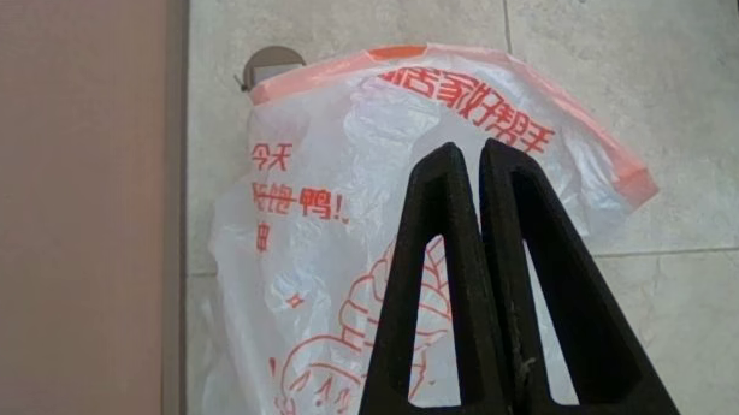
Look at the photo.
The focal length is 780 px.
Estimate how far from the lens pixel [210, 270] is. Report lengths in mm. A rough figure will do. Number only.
657
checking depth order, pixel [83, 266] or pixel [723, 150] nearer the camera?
pixel [83, 266]
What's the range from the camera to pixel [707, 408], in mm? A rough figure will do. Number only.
661
